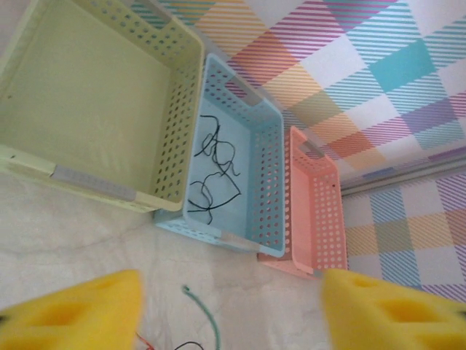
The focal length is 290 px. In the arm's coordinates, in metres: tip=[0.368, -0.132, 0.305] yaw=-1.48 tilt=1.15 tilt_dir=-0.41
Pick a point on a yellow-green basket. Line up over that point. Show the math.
Yellow-green basket: at (100, 78)
Where the gripper would land: (8, 309)
Gap right in the picture ≈ 0.019 m
Gap up in the picture ≈ 0.293 m
Picture right, in the arm's axes = (cos(yaw), sin(yaw)) = (cos(-1.48), sin(-1.48)) = (0.091, -0.996)
Picture up, in the arm's axes = (-sin(yaw), cos(yaw)) = (0.996, 0.091)
Move = gap right × picture right + gap up × picture up = 0.019 × (0.091, -0.996) + 0.293 × (0.996, 0.091) = (0.294, 0.008) m
New position = tip + move = (0.368, -0.132) + (0.294, 0.008) = (0.662, -0.124) m
Length of the move = √(0.294² + 0.008²) = 0.294 m
Already lined up (within 0.02 m)? 0.294 ≥ 0.02, so no
